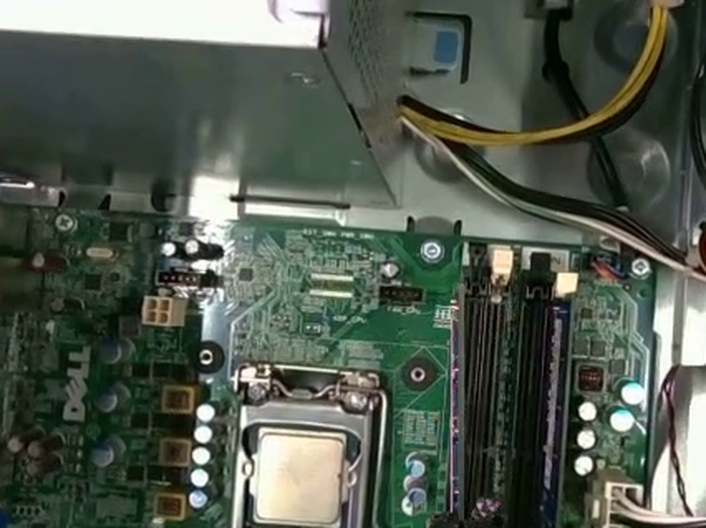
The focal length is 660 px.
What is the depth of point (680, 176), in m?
0.240
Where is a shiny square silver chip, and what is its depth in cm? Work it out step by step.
Position in the image: (297, 480)
Edges: (295, 525), (301, 429)
Size in the image = √((301 - 295)² + (525 - 429)²) = 96 px
Real size ≈ 3.3 cm
Distance = focal length × real size / size in the image = 660 × 3.3 / 96 = 22.7 cm
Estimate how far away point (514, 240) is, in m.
0.234
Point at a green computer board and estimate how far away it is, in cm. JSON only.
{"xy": [237, 412], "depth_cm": 22.7}
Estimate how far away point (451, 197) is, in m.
0.243
